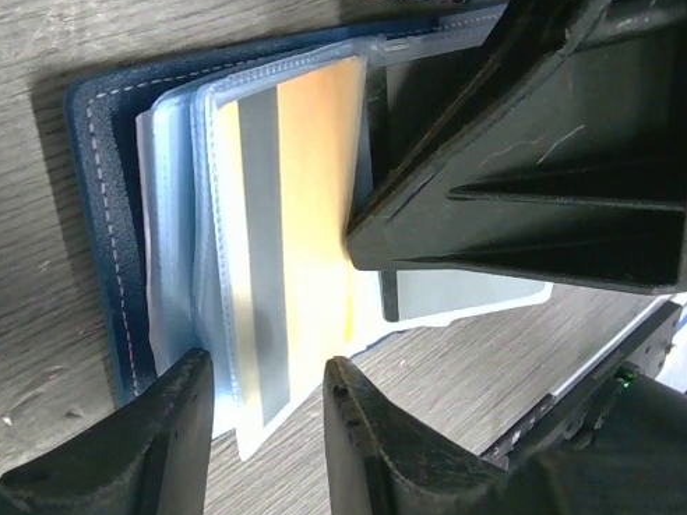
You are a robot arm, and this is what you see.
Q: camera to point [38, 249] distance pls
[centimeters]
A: 11.4 centimeters
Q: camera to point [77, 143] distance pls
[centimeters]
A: 11.1 centimeters
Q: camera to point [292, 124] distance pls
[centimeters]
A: 14.2 centimeters
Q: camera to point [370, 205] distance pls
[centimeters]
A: 16.1 centimeters
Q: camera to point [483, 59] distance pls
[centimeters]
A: 14.5 centimeters
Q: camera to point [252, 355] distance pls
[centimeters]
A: 15.3 centimeters
